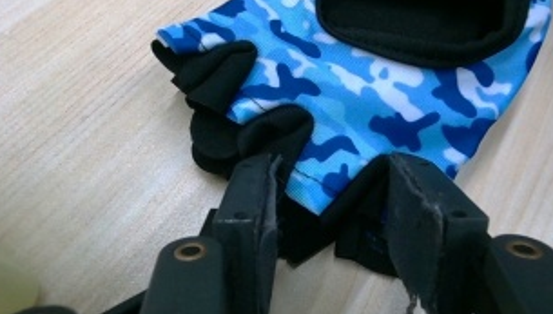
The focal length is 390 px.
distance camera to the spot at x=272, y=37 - 10.2 cm
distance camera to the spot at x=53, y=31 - 14.0 cm
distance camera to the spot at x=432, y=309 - 7.0 cm
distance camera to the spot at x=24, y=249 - 10.8 cm
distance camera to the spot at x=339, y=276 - 10.8 cm
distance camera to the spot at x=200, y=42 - 9.9 cm
